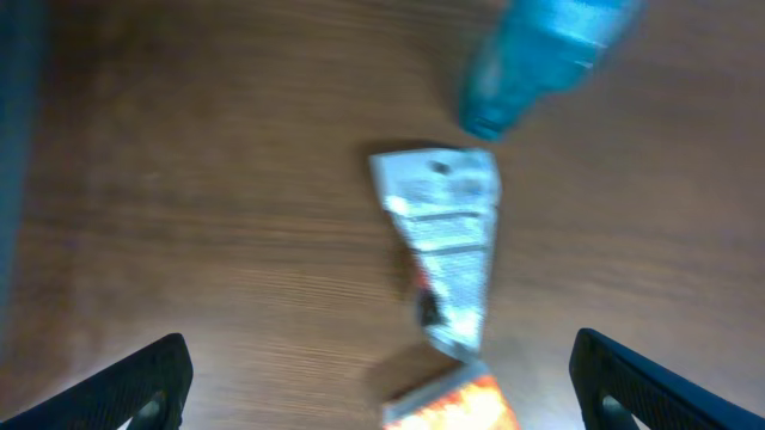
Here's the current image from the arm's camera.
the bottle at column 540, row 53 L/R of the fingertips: right
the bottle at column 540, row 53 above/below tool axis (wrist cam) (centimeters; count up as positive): 6
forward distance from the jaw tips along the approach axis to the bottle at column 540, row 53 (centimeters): 9
